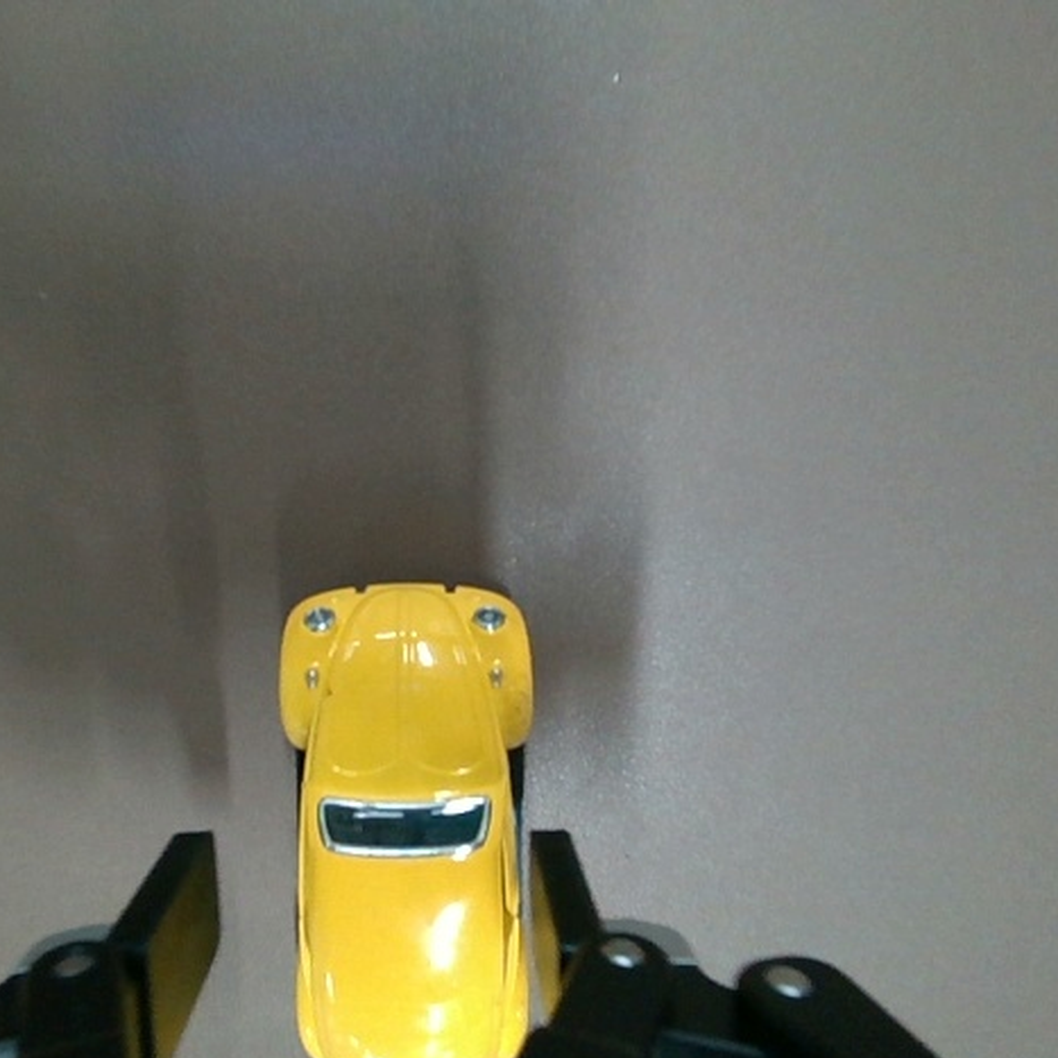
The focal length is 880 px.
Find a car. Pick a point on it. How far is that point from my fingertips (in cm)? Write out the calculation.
Where the fingertips would meet: pixel (373, 866), depth ≈ 16.4 cm
Car: pixel (404, 673), depth ≈ 14.6 cm
Ahead = object depth - fingertip depth = 14.6 - 16.4 = -1.8 cm
Right of the fingertips ≈ 0.6 cm
Down from the fingertips ≈ -3.9 cm
Distance = sqrt(ahead^2 + right^2 + down^2) = sqrt((-1.8)^2 + 0.6^2 + (-3.9)^2) = 4.3 cm
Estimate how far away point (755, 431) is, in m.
0.164
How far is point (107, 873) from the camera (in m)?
0.178
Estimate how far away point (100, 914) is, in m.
0.180
